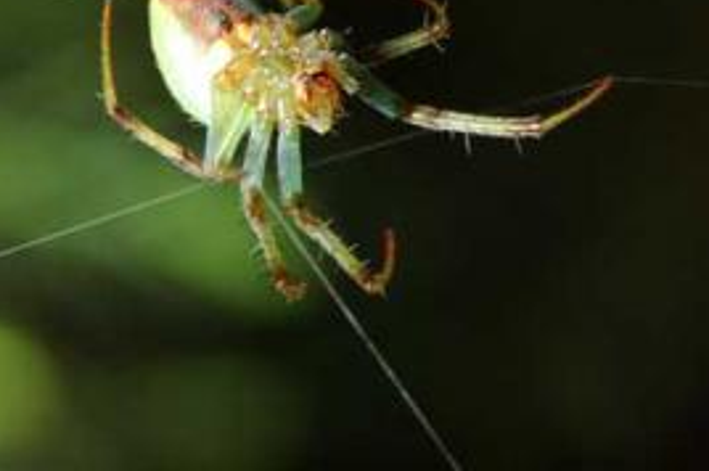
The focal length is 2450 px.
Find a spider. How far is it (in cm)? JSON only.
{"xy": [281, 88], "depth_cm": 8.9}
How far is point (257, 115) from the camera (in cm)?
8.9
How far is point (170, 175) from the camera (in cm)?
8.7
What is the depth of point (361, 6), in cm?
10.4
